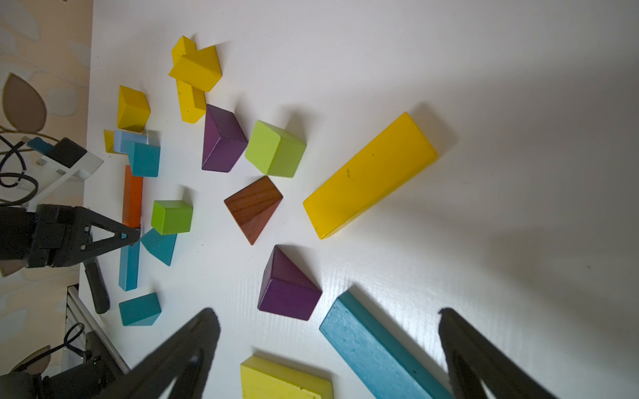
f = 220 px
**How far should you strafe to line up with the yellow bar seen at (400, 151) in cm? Just the number. Positive means left.**
-4.2

**Robot: what's my move to the green cube seen at (274, 150) in my own frame, on all axes in cm? Just the number. Positive means left and up and forward.**
[3.7, 4.4, 9.1]

**How big is the sideways gap from the hand to the orange bar seen at (131, 204), and which way in cm? Just the number. Positive means left.**
29.3

**The yellow bar seen at (400, 151): how far in front of the fingers, along the direction the hand points in cm? Just the number.**
6.3

**On the wrist camera, does the arm need to shift up or down to be pointed dead at the yellow bar seen at (400, 151)?**
up

